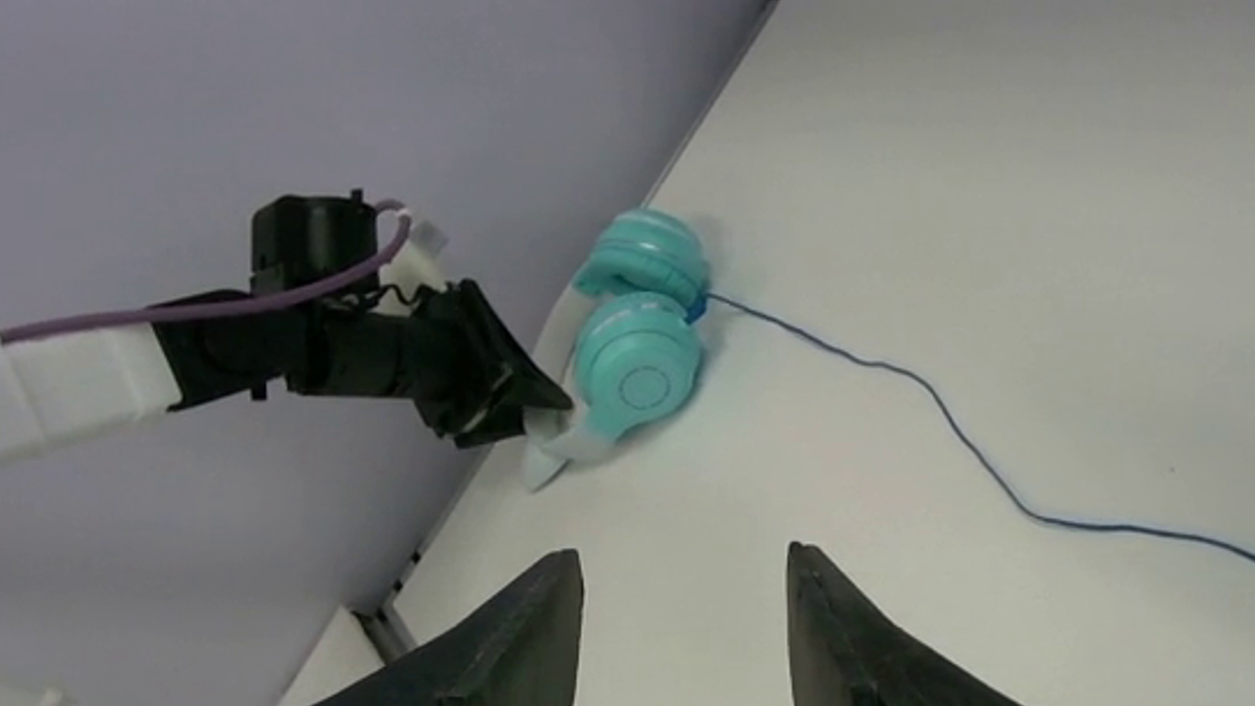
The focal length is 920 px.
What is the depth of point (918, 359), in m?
0.509
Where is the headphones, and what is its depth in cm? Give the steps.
Pixel: (635, 350)
Opposite edges: (589, 459), (665, 213)
Span in pixels = √((665 - 589)² + (459 - 213)²) = 257 px
True span ≈ 17.8 cm
Depth = focal length × true span / span in pixels = 920 × 17.8 / 257 = 63.7 cm
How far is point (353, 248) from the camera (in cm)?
53.1
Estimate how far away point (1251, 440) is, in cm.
37.2
